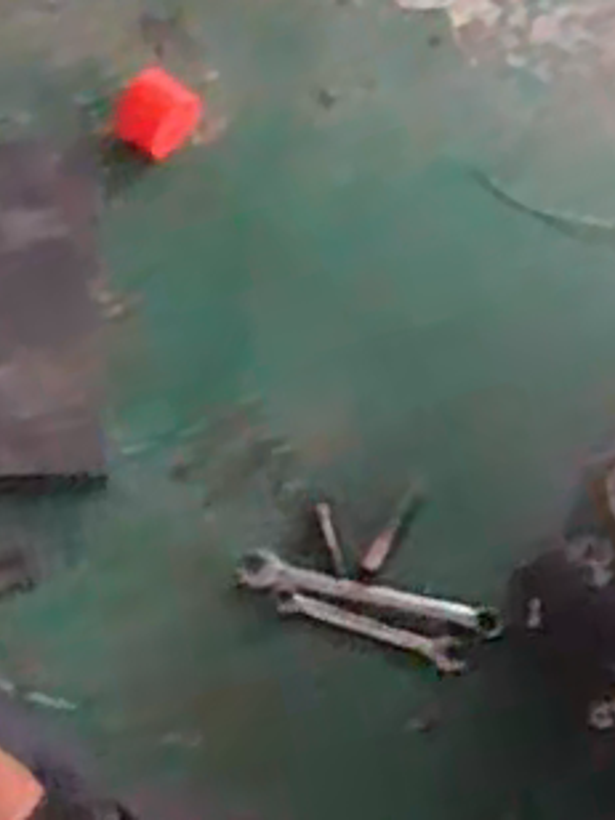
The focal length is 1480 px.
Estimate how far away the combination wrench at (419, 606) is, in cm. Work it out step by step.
Opposite edges: (240, 565), (497, 619)
Real size across the line of sight: about 20.7 cm
Apparent size = sqrt((497 - 240)^2 + (619 - 565)^2) = 263 px
Depth = focal length * real size / apparent size = 1480 * 20.7 / 263 = 116.5 cm
